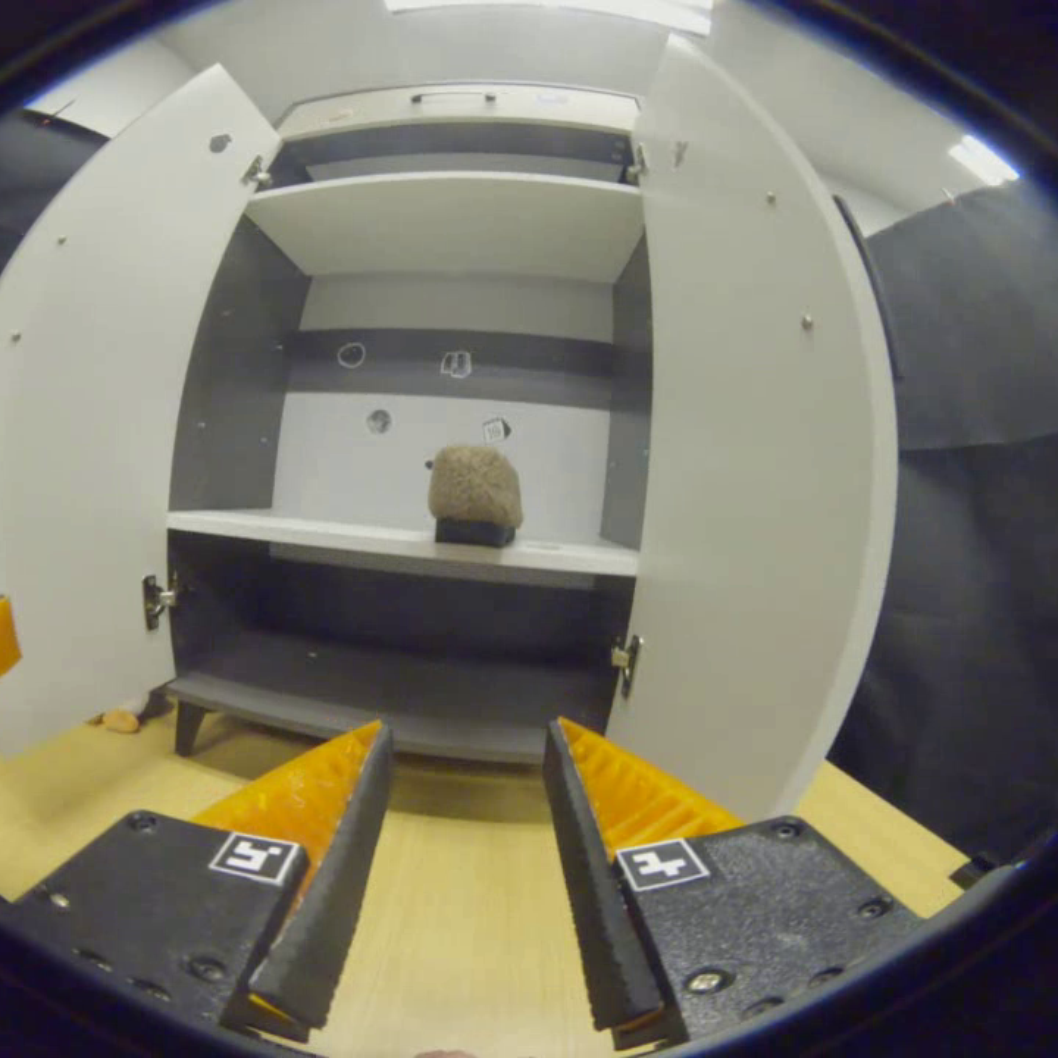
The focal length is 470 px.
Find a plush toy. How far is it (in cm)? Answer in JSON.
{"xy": [473, 475], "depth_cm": 33.1}
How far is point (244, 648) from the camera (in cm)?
53.0
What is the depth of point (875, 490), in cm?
11.7
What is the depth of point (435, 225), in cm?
46.7
